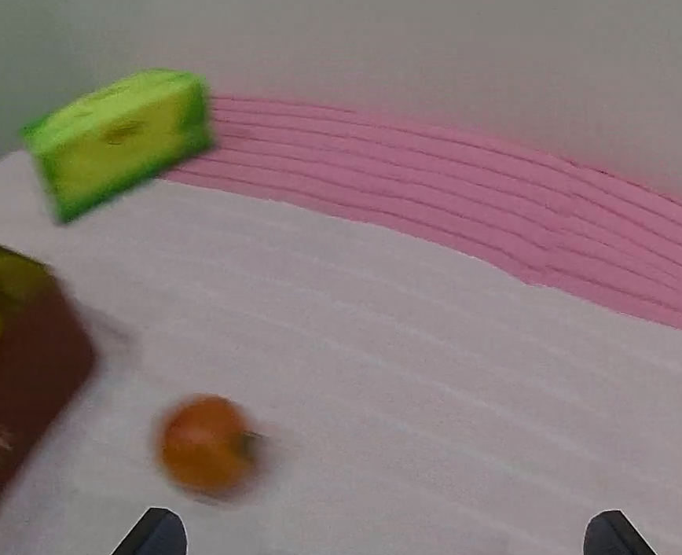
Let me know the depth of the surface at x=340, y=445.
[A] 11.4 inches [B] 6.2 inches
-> B
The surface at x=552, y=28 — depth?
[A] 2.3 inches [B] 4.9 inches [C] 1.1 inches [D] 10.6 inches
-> D
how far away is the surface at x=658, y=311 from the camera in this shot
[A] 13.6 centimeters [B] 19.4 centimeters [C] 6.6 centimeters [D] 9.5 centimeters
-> B
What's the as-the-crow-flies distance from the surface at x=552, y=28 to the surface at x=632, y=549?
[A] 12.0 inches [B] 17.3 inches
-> A
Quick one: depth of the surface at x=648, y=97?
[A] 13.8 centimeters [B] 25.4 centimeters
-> B
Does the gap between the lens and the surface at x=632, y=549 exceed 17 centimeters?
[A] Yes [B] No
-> B
